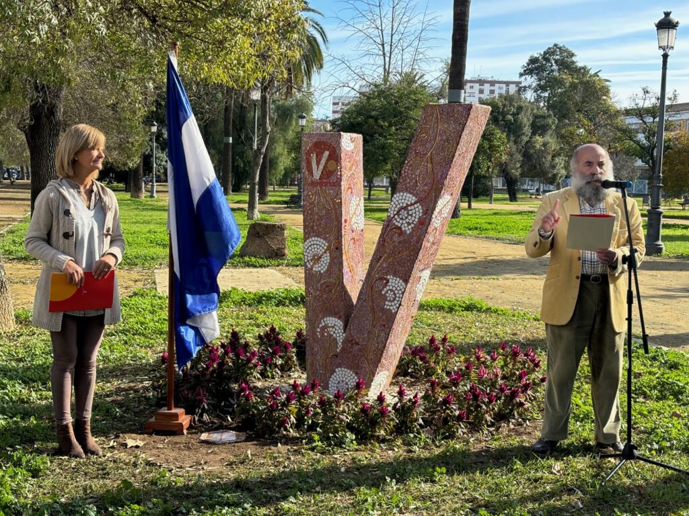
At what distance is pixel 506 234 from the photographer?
22000 mm

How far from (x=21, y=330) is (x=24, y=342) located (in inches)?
23.0

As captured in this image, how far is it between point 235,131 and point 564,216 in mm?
42424

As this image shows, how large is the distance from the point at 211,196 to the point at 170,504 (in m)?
1.92

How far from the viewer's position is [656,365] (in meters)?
6.72

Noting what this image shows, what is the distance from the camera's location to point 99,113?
74.6 feet

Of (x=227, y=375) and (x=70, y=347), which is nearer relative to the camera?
(x=70, y=347)

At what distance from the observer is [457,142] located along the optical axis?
4.74m

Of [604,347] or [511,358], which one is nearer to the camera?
[604,347]

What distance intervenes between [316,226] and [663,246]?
15.0 meters

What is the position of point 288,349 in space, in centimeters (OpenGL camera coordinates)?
(-49, -80, -626)

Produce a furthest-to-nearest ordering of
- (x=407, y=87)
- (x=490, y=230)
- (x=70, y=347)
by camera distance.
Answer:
1. (x=407, y=87)
2. (x=490, y=230)
3. (x=70, y=347)

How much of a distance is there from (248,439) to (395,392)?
1.46 metres

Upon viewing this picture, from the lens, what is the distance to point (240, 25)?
29.8 feet

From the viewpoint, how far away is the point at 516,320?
891 centimetres

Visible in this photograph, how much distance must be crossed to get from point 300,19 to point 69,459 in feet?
25.2

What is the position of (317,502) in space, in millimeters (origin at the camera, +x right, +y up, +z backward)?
(-138, -1242, -3607)

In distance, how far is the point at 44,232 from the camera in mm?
4039

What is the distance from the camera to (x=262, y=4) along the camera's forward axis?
8.82 metres

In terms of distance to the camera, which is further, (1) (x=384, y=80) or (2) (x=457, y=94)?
(1) (x=384, y=80)

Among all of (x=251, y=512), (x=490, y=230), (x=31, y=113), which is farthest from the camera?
(x=490, y=230)

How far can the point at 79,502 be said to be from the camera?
11.4 ft

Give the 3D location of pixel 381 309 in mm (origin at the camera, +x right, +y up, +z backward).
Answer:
(261, -360, -4973)
